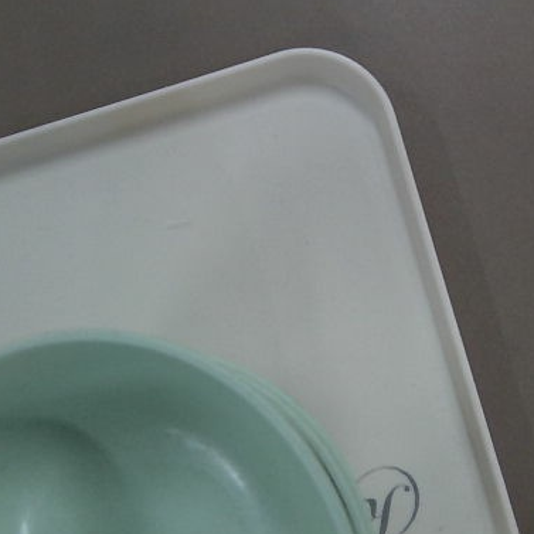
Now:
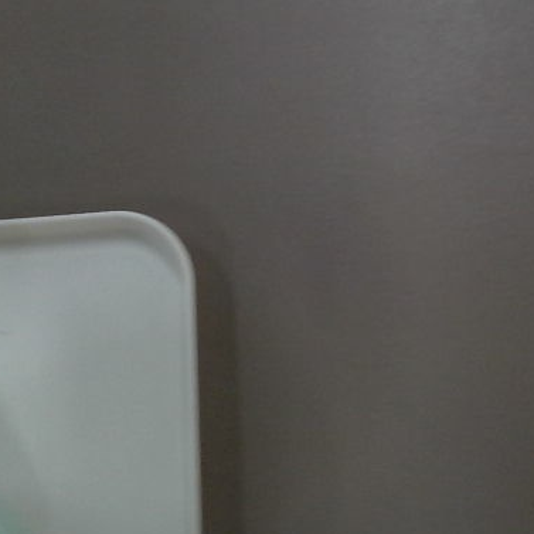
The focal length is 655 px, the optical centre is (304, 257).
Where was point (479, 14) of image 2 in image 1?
out of view
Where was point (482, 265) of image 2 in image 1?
out of view
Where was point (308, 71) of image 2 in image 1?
out of view
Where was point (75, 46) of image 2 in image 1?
out of view
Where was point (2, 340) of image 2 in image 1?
[180, 234]
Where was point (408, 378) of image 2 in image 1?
out of view
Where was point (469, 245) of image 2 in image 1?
out of view
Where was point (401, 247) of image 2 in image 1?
out of view
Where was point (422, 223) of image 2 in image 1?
out of view
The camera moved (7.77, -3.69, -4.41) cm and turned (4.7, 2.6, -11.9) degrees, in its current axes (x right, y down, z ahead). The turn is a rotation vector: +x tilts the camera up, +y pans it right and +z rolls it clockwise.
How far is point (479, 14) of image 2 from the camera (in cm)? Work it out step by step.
Same point in image 1: out of view, so can't triangulate
Estimated depth ≈ 31.5 cm
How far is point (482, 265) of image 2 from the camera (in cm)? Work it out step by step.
Same point in image 1: out of view, so can't triangulate
Estimated depth ≈ 29.8 cm
